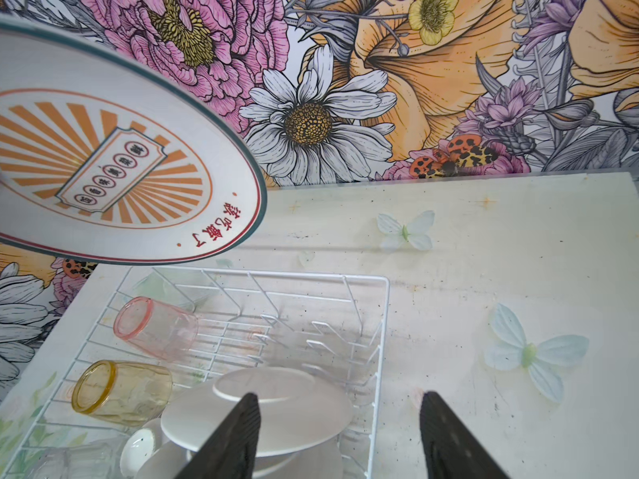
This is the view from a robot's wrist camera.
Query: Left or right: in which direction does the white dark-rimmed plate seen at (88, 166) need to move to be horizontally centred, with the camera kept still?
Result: Right
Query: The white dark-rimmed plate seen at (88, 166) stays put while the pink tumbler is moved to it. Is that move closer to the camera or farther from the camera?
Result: Closer
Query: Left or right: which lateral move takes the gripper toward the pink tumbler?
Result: Left
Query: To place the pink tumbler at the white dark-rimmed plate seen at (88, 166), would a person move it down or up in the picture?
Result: Up
